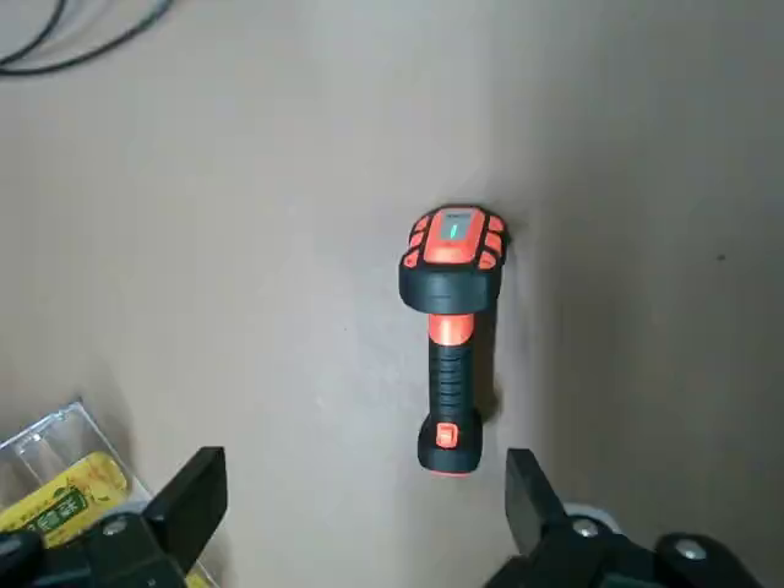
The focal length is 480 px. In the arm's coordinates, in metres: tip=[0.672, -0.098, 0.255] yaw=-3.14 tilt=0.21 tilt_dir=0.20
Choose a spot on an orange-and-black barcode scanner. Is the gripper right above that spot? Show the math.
Orange-and-black barcode scanner: pixel (451, 331)
Where the gripper would land: (439, 330)
Offset right in the image: about 0.009 m
Offset up in the image: about -0.001 m
Image right, in the arm's axes = (cos(yaw), sin(yaw)) = (cos(-3.14), sin(-3.14)) = (-1.000, -0.002)
Image up, in the arm's axes = (-sin(yaw), cos(yaw)) = (0.002, -1.000)
Move = offset right * image right + offset up * image up = 0.009 * (-1.000, -0.002) + (-0.001) * (0.002, -1.000) = (-0.009, 0.001) m
New position = tip + move = (0.672, -0.098) + (-0.009, 0.001) = (0.663, -0.097) m
Length of the move = sqrt((-0.009)^2 + 0.001^2) = 0.009 m
Lined up (within 0.02 m)? 0.009 < 0.02, so yes
